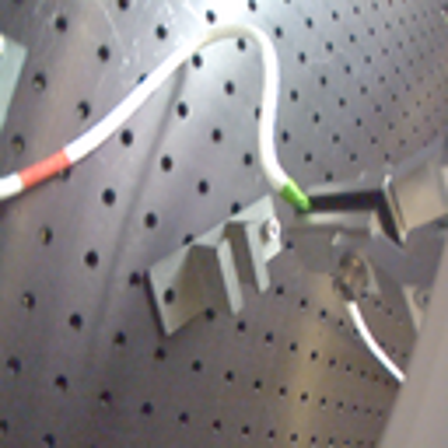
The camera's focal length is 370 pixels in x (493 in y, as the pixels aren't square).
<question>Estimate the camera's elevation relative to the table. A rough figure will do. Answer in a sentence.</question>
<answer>It's 179 mm up.</answer>
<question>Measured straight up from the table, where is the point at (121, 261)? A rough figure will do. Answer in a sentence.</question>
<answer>Its height is 0 mm.</answer>
